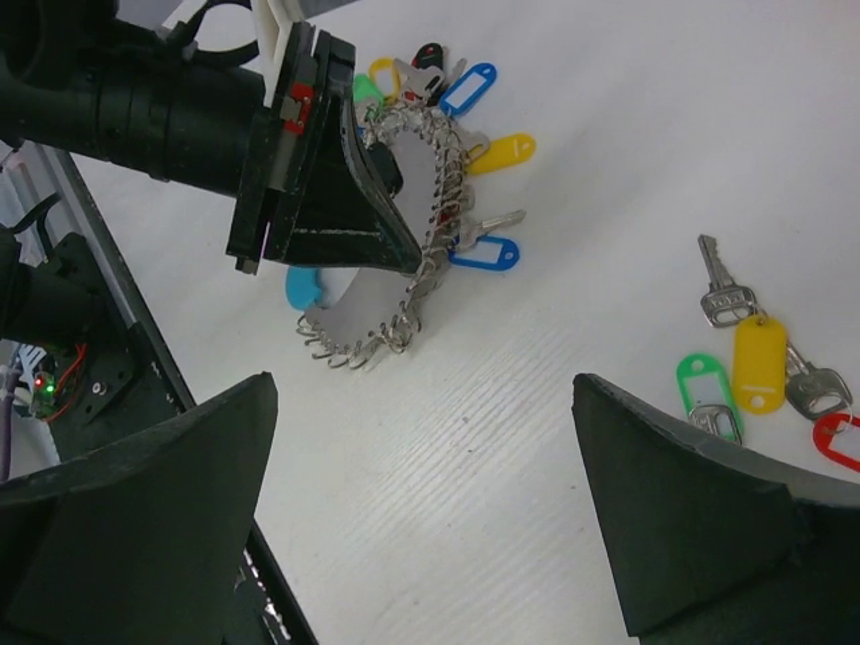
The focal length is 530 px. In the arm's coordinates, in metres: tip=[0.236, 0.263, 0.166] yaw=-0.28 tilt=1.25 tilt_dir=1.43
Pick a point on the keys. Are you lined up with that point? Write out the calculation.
Keys: pixel (759, 366)
Going straight down, the gripper lands at: (535, 442)
Error right in the picture: about 0.112 m
Error up in the picture: about 0.029 m
Picture right, in the arm's axes = (cos(yaw), sin(yaw)) = (cos(-0.28), sin(-0.28)) = (0.961, -0.276)
Picture up, in the arm's axes = (-sin(yaw), cos(yaw)) = (0.276, 0.961)
Move = error right * picture right + error up * picture up = 0.112 * (0.961, -0.276) + 0.029 * (0.276, 0.961) = (0.116, -0.003) m
Target = tip + move = (0.236, 0.263) + (0.116, -0.003) = (0.352, 0.260) m
Length of the move = sqrt(0.116^2 + (-0.003)^2) = 0.116 m
Lined up (within 0.02 m)? 0.116 >= 0.02, so no
